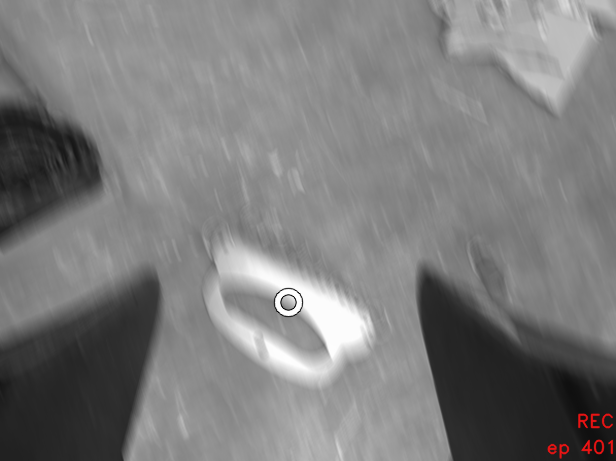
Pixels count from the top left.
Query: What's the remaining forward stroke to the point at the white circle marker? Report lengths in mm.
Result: 106
